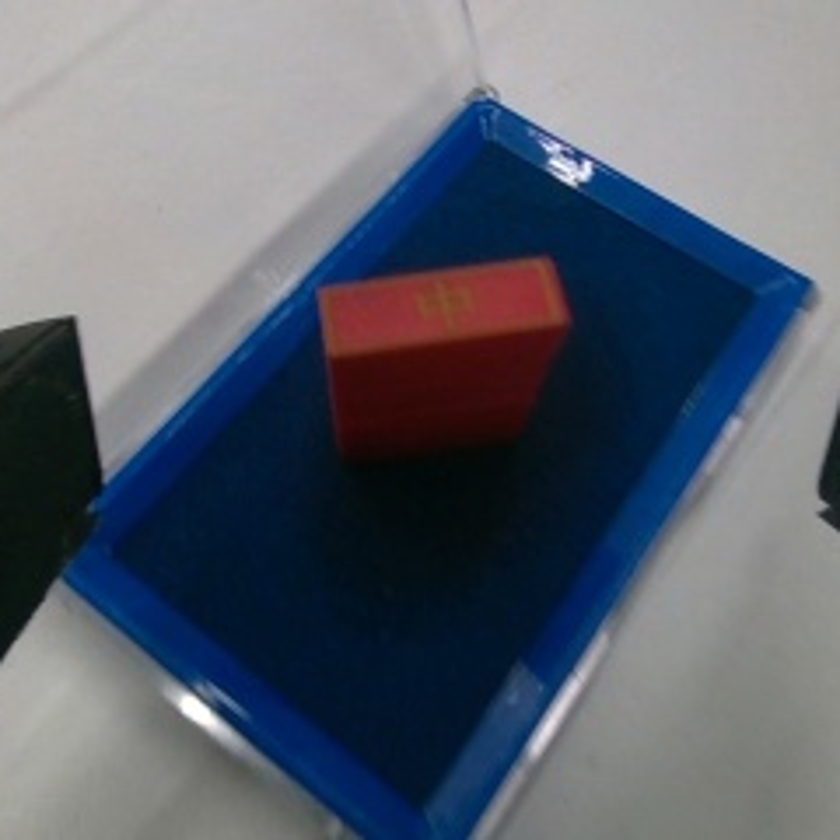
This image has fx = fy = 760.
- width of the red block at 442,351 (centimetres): 3.3
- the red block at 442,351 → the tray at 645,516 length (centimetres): 5.3
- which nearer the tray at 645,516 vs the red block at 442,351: red block
